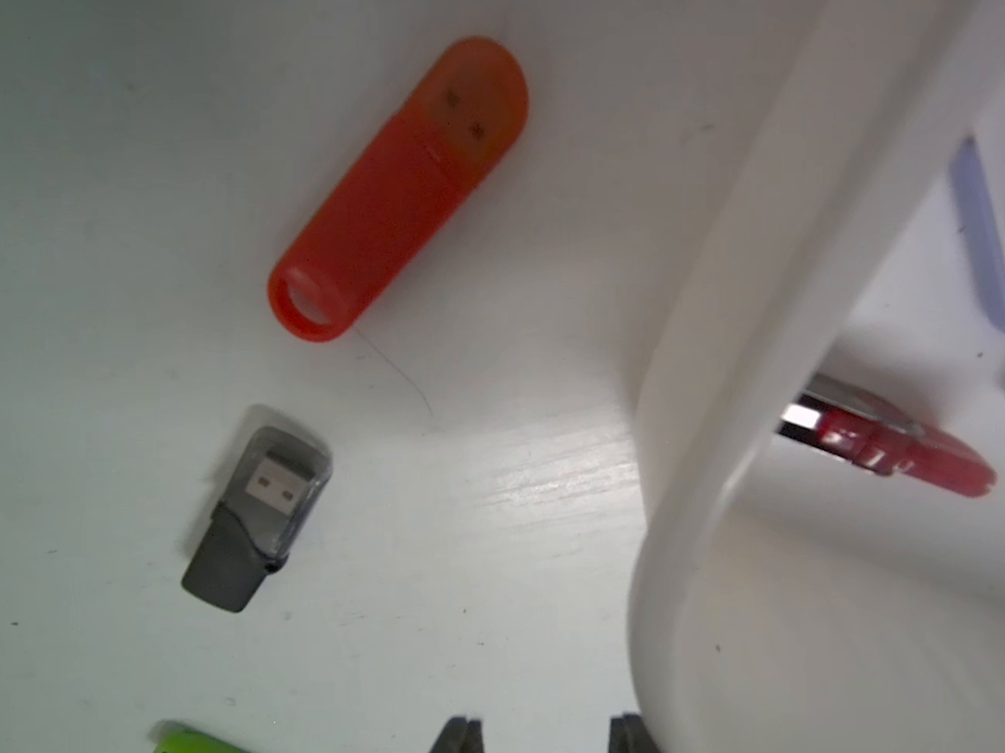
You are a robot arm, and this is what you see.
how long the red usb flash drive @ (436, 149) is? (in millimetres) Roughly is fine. 64 millimeters
